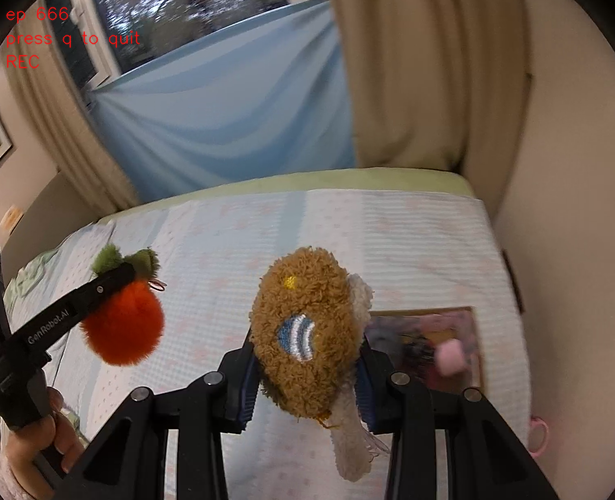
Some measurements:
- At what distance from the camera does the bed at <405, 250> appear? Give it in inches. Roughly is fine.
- 22 in
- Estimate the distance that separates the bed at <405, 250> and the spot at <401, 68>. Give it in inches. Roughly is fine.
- 19 in
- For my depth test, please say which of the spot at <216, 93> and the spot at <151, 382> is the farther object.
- the spot at <216, 93>
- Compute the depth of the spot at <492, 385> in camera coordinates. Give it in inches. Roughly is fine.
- 13 in
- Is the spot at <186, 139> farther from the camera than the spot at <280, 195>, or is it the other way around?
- the spot at <186, 139>
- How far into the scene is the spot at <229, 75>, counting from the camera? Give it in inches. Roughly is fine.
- 29 in
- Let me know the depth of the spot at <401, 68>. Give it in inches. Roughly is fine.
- 20 in
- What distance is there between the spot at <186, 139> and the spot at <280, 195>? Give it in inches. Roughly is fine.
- 23 in
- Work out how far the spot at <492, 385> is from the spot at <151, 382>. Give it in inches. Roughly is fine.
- 29 in
